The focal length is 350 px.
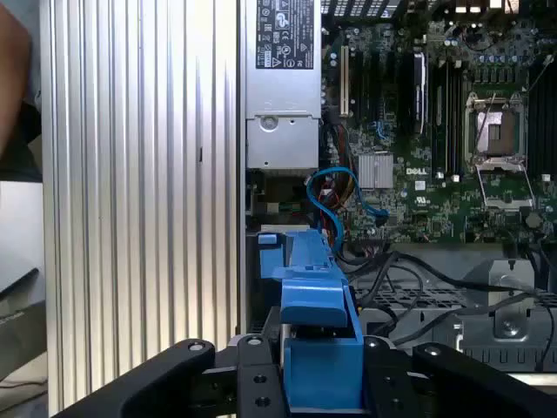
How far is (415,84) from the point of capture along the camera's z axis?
0.37 metres

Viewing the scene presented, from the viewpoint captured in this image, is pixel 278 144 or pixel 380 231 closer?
pixel 278 144

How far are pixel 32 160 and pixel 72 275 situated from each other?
0.23 meters

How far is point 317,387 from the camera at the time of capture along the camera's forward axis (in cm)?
10.1

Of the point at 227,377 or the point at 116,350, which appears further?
the point at 116,350

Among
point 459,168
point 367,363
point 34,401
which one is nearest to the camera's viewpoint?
point 367,363

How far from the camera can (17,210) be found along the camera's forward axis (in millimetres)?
561

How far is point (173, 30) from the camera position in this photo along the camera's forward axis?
0.46m

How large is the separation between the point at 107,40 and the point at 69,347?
0.42 meters

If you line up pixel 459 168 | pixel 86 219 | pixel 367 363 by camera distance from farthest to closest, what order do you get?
pixel 86 219 → pixel 459 168 → pixel 367 363

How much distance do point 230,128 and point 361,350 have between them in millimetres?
401

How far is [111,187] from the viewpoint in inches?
18.20

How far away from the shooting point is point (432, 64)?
43.0 cm

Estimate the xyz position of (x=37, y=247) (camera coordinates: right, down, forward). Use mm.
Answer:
(-390, 55, 553)

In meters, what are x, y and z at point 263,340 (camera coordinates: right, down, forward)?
(-0.005, 0.042, 0.114)

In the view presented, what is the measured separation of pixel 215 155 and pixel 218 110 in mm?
61

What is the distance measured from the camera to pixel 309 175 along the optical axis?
352 millimetres

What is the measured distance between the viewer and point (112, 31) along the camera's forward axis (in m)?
0.46

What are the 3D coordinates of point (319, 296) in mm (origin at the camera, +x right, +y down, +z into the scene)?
(13, 26, 108)

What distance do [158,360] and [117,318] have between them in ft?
1.38

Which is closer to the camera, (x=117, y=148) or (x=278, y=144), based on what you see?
(x=278, y=144)

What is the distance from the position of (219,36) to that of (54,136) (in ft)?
0.86

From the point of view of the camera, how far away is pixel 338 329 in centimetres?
11.2
